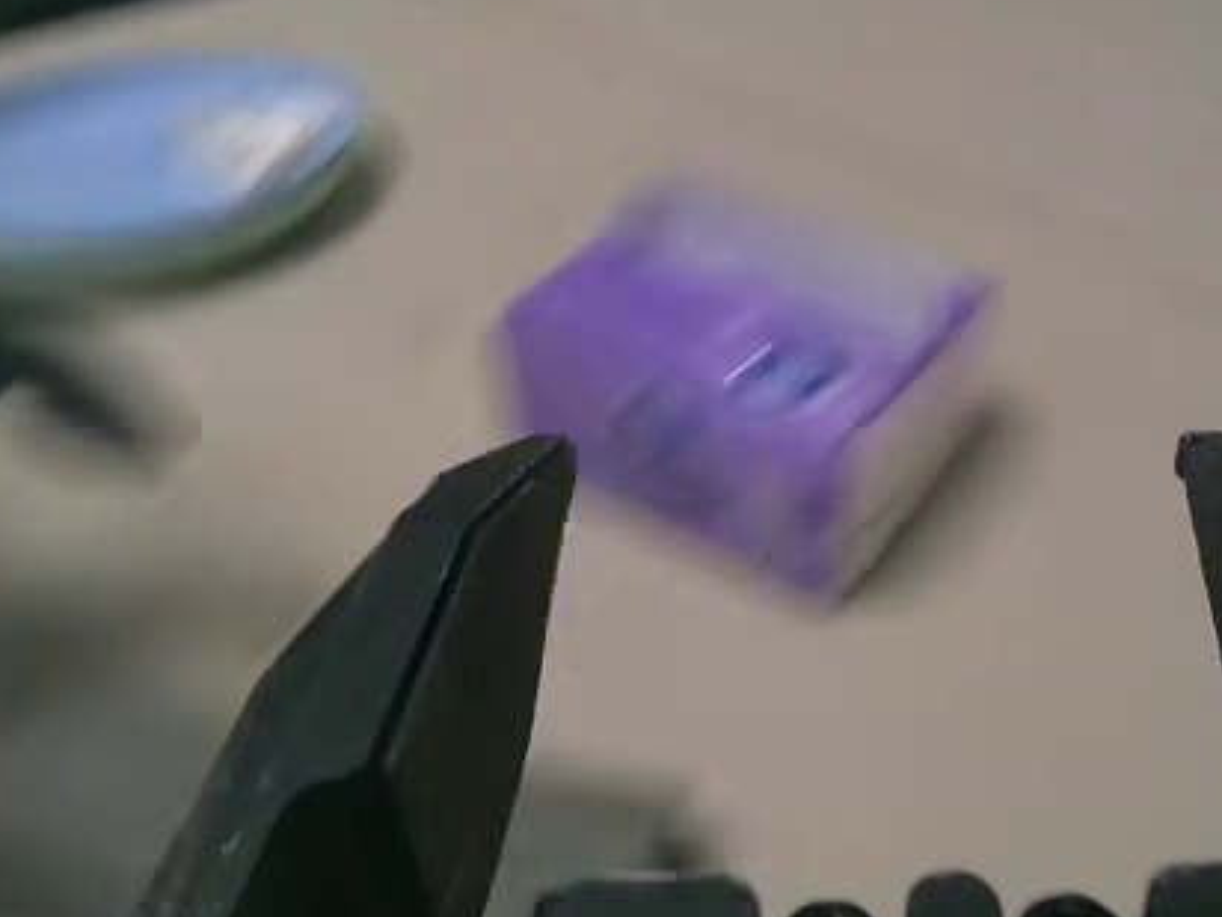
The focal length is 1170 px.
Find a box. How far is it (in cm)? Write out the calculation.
Pixel: (754, 372)
Edges: (664, 515), (812, 224)
Span in pixels = sqrt((812 - 664)^2 + (515 - 224)^2) = 326 px
True span: about 9.6 cm
Depth = focal length * true span / span in pixels = 1170 * 9.6 / 326 = 34.5 cm
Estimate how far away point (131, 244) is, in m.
0.442
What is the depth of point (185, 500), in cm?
37.3
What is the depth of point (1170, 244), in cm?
50.4
